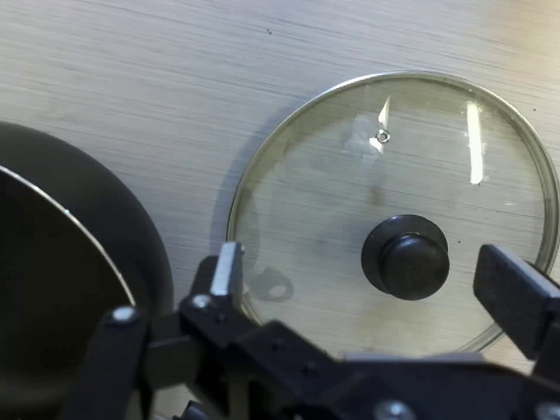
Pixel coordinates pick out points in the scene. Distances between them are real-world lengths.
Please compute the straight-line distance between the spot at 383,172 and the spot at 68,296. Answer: 0.26 meters.
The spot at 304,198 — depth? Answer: 0.33 meters.
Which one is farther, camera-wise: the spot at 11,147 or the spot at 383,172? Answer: The spot at 383,172.
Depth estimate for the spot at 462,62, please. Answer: 0.30 meters.
